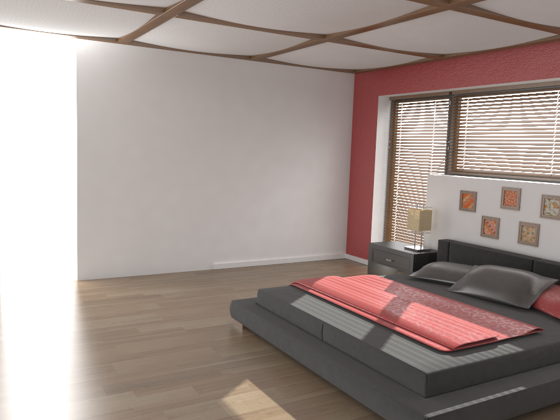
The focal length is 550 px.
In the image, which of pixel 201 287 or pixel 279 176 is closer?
pixel 201 287

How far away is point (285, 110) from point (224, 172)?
43.0 inches

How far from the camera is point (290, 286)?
4.42 metres

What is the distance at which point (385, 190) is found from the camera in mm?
6877

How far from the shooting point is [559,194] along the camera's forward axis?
4545 mm

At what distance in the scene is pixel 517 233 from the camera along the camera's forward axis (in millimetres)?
4903

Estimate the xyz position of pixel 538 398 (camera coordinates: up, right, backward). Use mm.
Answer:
(-1016, 1394, -2951)

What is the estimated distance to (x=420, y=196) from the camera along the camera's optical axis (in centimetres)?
635

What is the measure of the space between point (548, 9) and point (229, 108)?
3621mm

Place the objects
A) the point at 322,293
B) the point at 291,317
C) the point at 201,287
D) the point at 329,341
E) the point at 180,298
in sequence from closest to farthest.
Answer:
the point at 329,341, the point at 291,317, the point at 322,293, the point at 180,298, the point at 201,287

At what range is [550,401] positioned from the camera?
3.02 metres

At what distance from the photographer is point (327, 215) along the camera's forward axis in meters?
7.09

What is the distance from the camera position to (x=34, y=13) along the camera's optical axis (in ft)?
13.1

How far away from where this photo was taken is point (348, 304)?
12.7 ft

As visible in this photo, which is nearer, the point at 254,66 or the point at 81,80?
the point at 81,80

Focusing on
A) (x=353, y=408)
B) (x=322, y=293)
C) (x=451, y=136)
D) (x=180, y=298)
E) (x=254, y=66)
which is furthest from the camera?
(x=254, y=66)

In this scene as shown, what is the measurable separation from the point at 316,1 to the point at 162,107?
286cm

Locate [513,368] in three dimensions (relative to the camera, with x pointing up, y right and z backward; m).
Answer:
(-0.90, 1.32, -3.09)

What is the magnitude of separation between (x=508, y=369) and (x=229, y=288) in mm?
3051

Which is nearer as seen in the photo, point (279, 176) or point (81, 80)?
point (81, 80)

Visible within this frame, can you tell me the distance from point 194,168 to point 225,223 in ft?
2.42

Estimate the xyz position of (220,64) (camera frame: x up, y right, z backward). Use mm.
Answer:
(1628, -659, -6128)

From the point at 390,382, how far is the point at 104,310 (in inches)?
106
